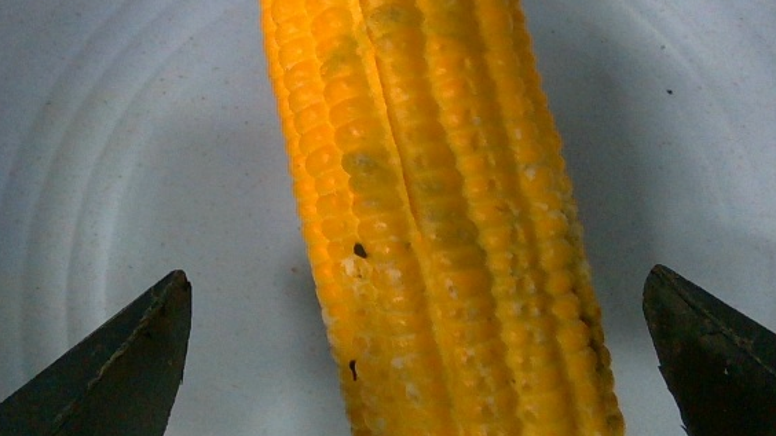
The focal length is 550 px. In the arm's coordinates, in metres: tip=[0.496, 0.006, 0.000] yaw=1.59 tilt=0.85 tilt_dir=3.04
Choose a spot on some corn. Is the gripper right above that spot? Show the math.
Corn: pixel (425, 169)
Spot straight below the gripper: (413, 283)
Gap right in the picture ≈ -0.003 m
Gap up in the picture ≈ 0.015 m
Picture right, in the arm's axes = (cos(yaw), sin(yaw)) = (cos(1.59), sin(1.59)) = (-0.019, 1.000)
Picture up, in the arm's axes = (-sin(yaw), cos(yaw)) = (-1.000, -0.019)
Move = gap right × picture right + gap up × picture up = -0.003 × (-0.019, 1.000) + 0.015 × (-1.000, -0.019) = (-0.015, -0.003) m
Goal = tip + move = (0.496, 0.006) + (-0.015, -0.003) = (0.481, 0.003) m
Length of the move = √((-0.015)² + (-0.003)²) = 0.015 m
Lined up (within 0.02 m)? 0.015 < 0.02, so yes
